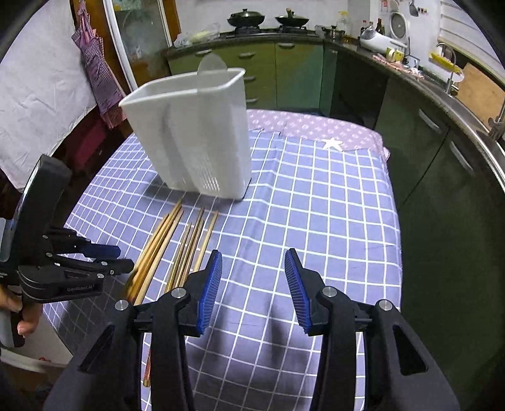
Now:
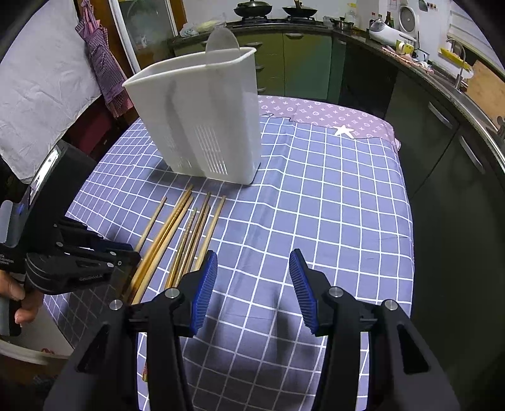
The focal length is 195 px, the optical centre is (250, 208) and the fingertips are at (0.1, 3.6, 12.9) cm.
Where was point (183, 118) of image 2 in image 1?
[177, 137]
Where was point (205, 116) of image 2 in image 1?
[197, 137]
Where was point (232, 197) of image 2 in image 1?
[224, 211]
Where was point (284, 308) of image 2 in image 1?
[275, 315]
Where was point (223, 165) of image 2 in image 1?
[216, 181]
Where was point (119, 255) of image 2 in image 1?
[110, 264]
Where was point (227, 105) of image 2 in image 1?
[217, 127]
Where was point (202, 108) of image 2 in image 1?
[194, 129]
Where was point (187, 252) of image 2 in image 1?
[183, 264]
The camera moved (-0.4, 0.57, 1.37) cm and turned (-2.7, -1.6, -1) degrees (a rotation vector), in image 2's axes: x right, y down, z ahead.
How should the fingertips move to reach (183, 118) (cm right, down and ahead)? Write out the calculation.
Match in image 1: (177, 137)
Lens distortion: too large to triangulate
Depth by eye: about 17.4 cm
Right of the camera: about -6.8 cm
Down from the camera: about -9.1 cm
From the fingertips = (right, down, depth) - fingertips = (-6.8, -9.1, 17.4) - (0.1, 3.6, 12.9) = (-6.9, -12.7, 4.5) cm
Is that point where the fingertips would close? no
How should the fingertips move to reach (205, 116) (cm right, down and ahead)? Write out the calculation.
Match in image 1: (197, 137)
Lens distortion: too large to triangulate
Depth by eye: about 16.6 cm
Right of the camera: about -4.3 cm
Down from the camera: about -8.7 cm
From the fingertips = (right, down, depth) - fingertips = (-4.3, -8.7, 16.6) - (0.1, 3.6, 12.9) = (-4.4, -12.3, 3.7) cm
Is that point where the fingertips would close? no
